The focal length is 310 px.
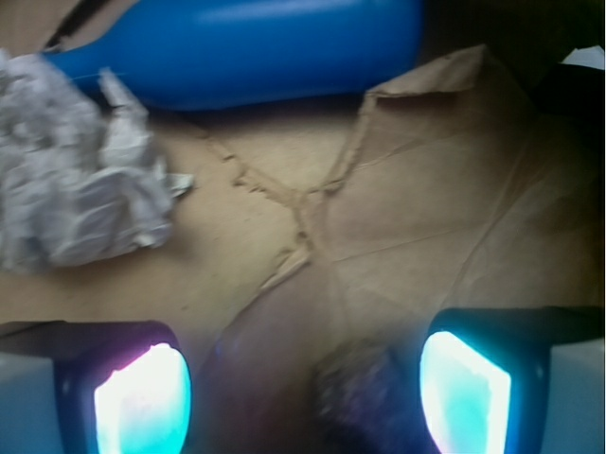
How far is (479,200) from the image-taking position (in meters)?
0.09

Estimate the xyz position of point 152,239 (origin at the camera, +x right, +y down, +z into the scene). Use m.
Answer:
(-0.033, 0.002, 0.077)

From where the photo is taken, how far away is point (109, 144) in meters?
0.07

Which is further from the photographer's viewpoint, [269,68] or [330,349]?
[330,349]

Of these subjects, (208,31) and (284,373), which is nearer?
(208,31)

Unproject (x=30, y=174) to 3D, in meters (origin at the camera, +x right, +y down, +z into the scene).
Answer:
(-0.058, -0.013, 0.067)

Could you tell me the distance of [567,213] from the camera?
83 millimetres

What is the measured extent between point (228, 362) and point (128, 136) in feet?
0.23

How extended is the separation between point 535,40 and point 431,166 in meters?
0.05

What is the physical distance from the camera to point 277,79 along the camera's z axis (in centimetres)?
7.9

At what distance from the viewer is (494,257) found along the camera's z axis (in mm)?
93

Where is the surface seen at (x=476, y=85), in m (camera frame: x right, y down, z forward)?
(0.055, -0.043, 0.087)

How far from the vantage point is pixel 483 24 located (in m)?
0.09

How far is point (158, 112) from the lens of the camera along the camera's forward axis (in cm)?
10.1

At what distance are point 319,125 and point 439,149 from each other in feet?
0.12

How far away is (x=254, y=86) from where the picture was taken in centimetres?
8.1

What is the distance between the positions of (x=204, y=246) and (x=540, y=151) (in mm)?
108

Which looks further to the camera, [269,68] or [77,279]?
[77,279]

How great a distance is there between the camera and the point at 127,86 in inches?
3.16

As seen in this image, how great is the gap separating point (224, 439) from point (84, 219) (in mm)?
78

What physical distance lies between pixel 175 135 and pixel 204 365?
75mm
